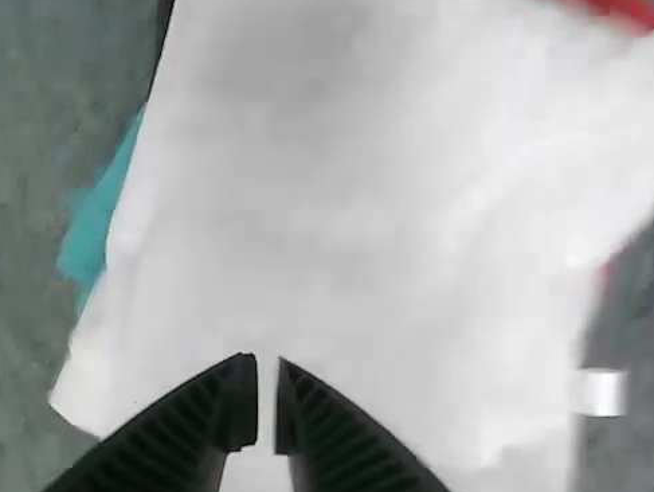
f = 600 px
**Order point <11, 339> and point <406, 340> by distance to the camera: which is closest? Reply in plain English.**
From the camera's viewpoint, the closer of point <11, 339> and point <406, 340> is point <406, 340>.

**In this picture, how far from the camera is point <486, 311>? Answer in meters. Reply in plain English.**
Along the camera's viewing axis, point <486, 311> is 0.193 metres out.

**I want to know how far point <651, 3> is from the camera. Answer in meters. Reply in plain English.**
The camera depth at point <651, 3> is 0.231 metres.

**Is it the case that point <454, 226> is closer to the camera than point <320, 416>? Write 1 for yes and 0 for no.**
0

